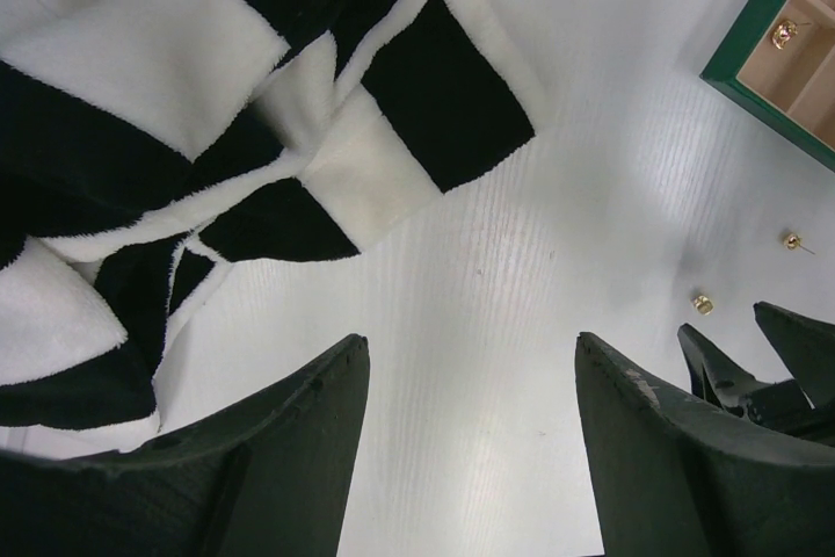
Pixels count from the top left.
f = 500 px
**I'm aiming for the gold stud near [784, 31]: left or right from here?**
Right.

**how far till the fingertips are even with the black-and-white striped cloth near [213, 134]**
Approximately 6.0 centimeters.

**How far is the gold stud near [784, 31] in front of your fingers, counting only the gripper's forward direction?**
Approximately 17.2 centimeters.

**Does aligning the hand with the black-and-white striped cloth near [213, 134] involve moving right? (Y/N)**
N.

